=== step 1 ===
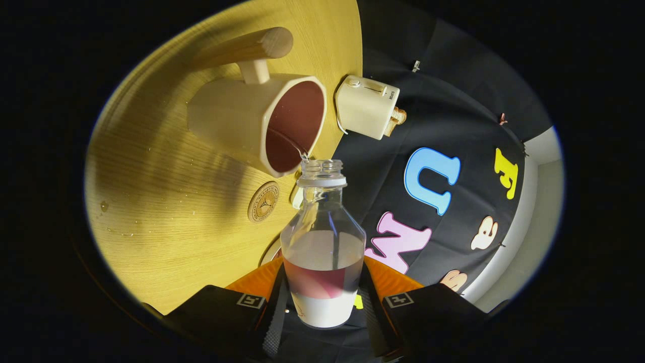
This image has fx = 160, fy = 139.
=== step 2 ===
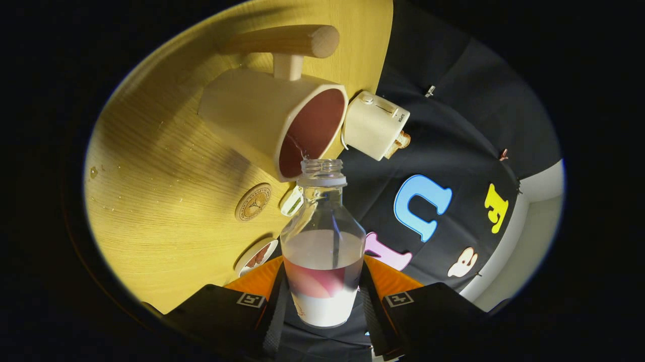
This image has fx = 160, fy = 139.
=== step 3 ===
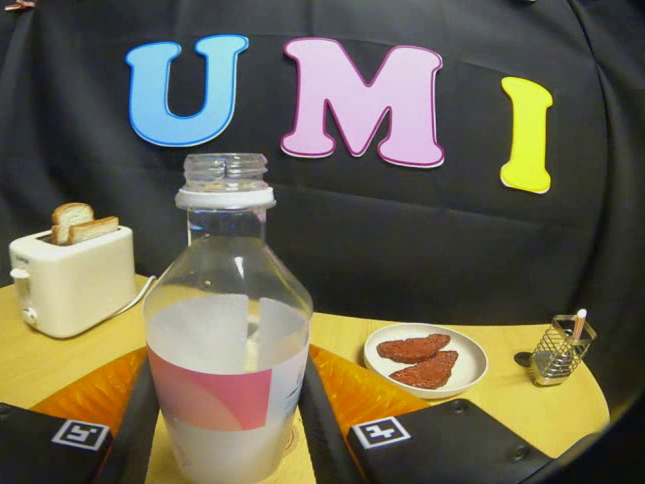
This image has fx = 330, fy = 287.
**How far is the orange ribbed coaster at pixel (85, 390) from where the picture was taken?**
Roughly 0.08 metres

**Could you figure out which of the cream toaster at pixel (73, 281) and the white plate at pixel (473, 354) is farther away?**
The white plate

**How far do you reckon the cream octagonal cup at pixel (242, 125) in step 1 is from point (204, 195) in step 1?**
Roughly 0.13 metres

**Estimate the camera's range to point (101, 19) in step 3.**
Roughly 0.56 metres

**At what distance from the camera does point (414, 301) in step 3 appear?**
Roughly 0.71 metres

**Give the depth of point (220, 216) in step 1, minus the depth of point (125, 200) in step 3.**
-0.51 metres

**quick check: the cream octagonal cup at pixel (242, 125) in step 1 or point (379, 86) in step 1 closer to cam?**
The cream octagonal cup at pixel (242, 125) in step 1

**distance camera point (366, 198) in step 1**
Roughly 0.72 metres

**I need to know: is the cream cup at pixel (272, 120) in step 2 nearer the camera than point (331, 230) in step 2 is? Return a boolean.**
True

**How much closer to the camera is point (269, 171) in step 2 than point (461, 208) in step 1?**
0.55 metres

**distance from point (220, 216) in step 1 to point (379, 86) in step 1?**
Roughly 0.48 metres

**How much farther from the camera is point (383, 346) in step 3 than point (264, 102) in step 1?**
0.42 metres

